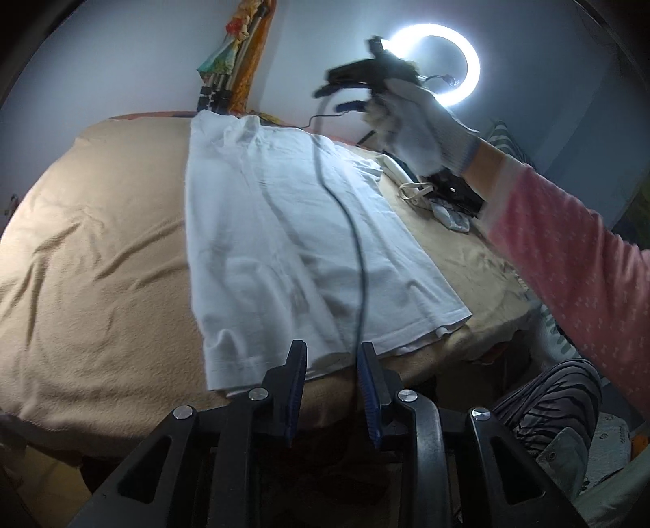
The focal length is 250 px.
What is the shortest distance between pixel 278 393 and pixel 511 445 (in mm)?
80

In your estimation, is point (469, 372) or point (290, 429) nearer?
point (290, 429)

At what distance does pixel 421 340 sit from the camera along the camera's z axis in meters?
0.25

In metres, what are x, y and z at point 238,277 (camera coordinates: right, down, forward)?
(-0.075, -0.002, 0.202)

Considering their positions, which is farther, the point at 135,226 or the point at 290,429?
the point at 135,226

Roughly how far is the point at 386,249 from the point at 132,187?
13.30 inches

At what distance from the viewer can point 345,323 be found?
21.8 centimetres

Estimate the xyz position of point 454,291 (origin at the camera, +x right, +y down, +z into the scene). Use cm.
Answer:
(19.1, 1.8, 34.1)

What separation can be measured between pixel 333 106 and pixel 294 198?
456 millimetres

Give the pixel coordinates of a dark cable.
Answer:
(362, 271)

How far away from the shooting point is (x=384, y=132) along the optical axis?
0.913ft

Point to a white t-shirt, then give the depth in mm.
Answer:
(292, 227), 274 mm

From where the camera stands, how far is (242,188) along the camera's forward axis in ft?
0.94

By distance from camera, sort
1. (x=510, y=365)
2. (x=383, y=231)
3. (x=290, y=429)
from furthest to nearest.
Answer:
(x=510, y=365) > (x=383, y=231) > (x=290, y=429)

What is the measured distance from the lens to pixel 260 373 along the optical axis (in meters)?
0.16

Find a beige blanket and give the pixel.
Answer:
(94,252)

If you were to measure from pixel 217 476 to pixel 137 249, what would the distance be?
0.21 m

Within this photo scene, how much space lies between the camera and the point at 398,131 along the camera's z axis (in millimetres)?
262

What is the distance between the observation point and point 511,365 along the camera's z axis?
2.548 ft

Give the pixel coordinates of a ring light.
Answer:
(439,65)

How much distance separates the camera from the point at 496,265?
0.51m
